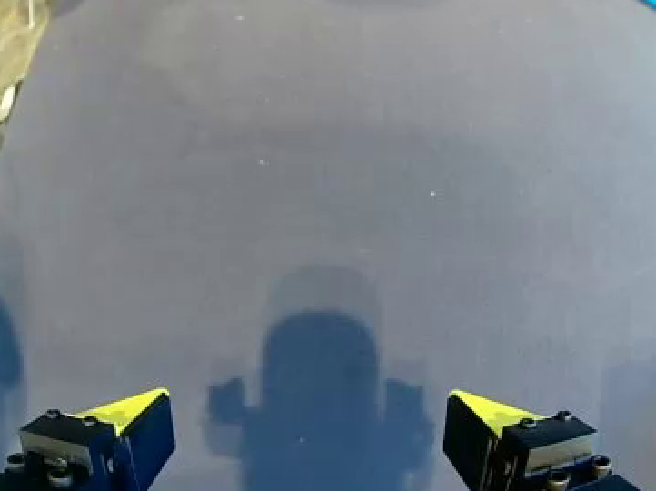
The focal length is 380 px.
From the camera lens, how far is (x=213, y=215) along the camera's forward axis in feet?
0.761

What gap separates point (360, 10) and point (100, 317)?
29.7 cm

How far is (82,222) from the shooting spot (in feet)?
0.759

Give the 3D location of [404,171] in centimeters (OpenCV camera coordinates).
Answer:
(4.9, -4.7, 23.7)

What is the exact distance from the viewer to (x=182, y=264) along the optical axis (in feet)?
0.743

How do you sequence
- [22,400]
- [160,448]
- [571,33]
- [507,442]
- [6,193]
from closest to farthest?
[507,442] < [160,448] < [22,400] < [6,193] < [571,33]

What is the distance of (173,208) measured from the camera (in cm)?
23.3

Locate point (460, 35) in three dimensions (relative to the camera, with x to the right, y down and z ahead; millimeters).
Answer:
(106, -166, 257)

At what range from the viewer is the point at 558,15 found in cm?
26.6

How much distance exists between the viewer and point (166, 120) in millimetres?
245

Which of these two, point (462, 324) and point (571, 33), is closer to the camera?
point (462, 324)

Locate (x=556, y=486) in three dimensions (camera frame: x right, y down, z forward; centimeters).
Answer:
(4.5, 4.6, 5.4)

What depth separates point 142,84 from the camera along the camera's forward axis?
251 millimetres

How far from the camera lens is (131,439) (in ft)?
0.234

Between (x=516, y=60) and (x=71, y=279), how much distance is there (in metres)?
0.374

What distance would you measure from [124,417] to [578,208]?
287 millimetres

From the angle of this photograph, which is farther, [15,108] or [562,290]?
[15,108]

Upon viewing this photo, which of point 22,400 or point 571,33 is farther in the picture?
point 571,33

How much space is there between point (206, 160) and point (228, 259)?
6.8cm

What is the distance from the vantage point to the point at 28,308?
220 millimetres

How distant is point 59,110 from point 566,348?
16.91 inches

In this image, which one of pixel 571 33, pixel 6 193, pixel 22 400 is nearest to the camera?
pixel 22 400

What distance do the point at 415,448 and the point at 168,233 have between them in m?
0.206
